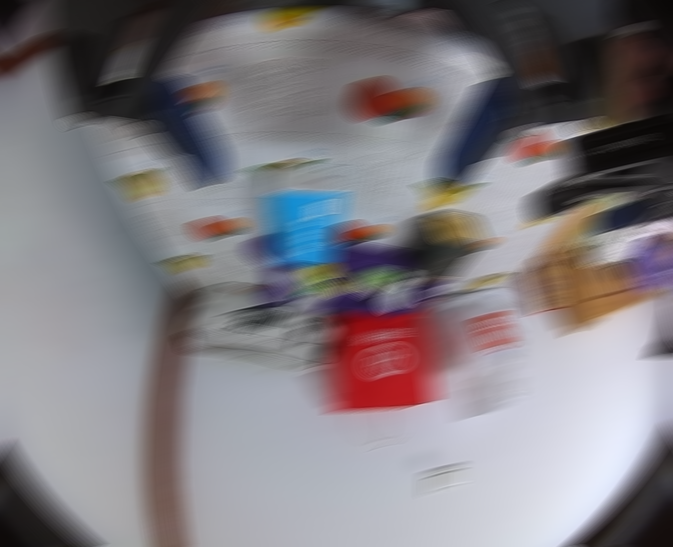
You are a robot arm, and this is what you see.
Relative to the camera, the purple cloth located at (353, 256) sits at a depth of 462 millimetres.
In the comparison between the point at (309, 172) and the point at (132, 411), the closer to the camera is the point at (309, 172).
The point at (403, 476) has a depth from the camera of 502 millimetres.
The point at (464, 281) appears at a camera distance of 585 millimetres.
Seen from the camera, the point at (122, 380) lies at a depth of 436 millimetres.
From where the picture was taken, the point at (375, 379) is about 560 millimetres away.
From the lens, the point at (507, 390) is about 438 millimetres away.
